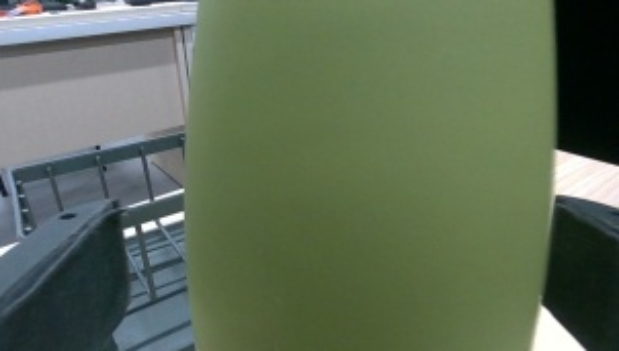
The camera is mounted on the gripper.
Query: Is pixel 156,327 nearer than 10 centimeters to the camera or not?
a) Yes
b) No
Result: b)
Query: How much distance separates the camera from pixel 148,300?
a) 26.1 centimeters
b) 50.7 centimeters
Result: a)
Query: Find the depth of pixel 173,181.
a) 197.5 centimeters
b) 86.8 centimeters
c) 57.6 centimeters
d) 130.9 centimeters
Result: a)
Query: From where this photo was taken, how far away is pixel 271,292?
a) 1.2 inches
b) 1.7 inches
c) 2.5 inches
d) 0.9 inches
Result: c)
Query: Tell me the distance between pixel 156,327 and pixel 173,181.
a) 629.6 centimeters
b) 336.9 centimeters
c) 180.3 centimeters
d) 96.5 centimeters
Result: c)
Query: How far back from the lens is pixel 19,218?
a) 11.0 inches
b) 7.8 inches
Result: b)
